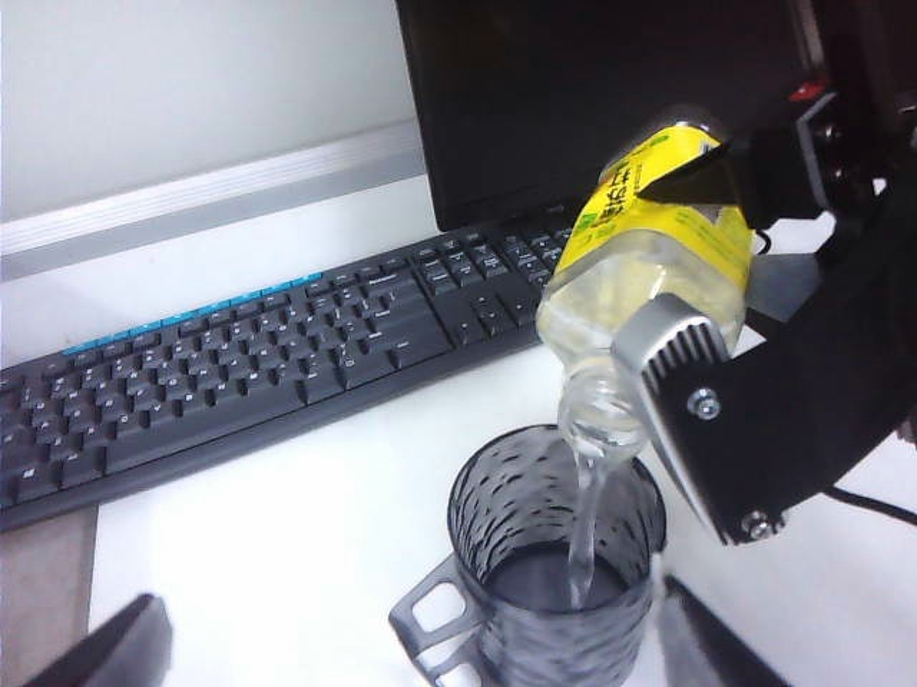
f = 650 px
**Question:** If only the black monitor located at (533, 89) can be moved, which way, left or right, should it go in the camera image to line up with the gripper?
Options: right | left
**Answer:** left

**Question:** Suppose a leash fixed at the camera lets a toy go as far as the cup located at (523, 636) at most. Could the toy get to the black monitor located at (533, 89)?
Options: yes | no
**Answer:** no

